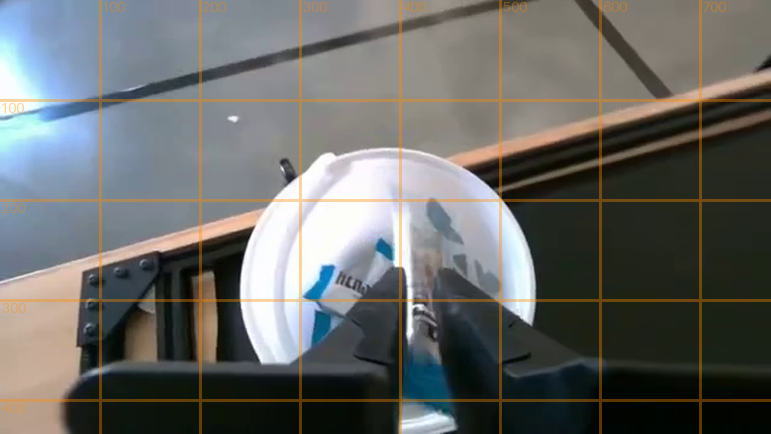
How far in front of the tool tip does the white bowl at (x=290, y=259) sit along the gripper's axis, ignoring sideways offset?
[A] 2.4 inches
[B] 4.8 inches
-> [B] 4.8 inches
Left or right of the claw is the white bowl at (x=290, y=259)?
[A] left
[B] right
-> [A] left
